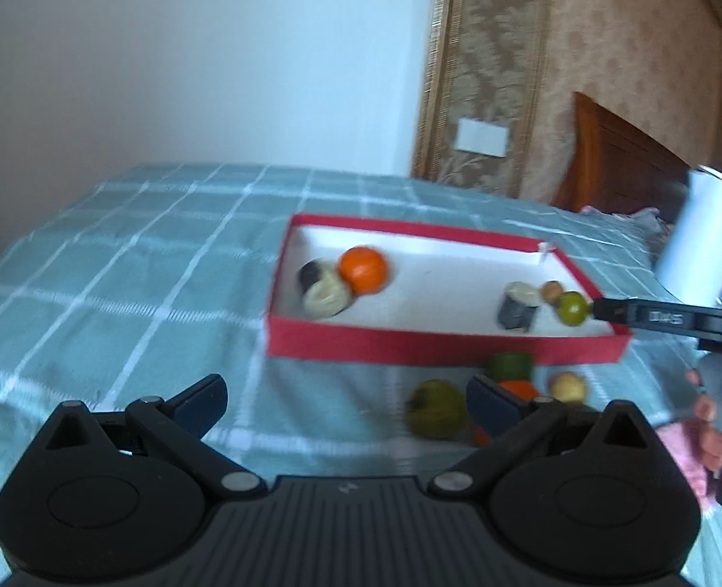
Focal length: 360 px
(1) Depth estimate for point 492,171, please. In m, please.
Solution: About 0.979 metres.
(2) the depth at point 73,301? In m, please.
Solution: About 0.246 metres.
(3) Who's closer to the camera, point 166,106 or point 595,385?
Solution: Point 595,385.
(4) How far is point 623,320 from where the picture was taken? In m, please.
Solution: About 0.198 metres.
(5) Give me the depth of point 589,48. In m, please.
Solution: About 0.895 metres.
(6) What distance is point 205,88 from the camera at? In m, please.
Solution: About 0.706 metres.
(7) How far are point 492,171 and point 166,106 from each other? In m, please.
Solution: About 0.903 metres.
